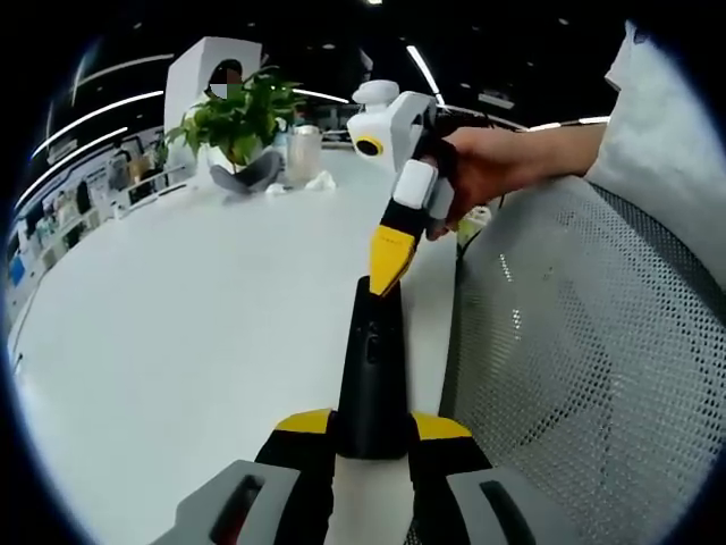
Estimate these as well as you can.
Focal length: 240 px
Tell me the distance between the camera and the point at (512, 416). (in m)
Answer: The depth of the point at (512, 416) is 0.113 metres.
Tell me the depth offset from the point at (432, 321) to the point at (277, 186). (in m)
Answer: The depth gap between the point at (432, 321) and the farther point at (277, 186) is 0.254 metres.
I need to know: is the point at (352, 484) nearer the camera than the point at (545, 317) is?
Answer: yes
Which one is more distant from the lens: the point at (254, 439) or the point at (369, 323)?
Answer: When the point at (254, 439) and the point at (369, 323) are compared by camera distance, the farther is the point at (369, 323).
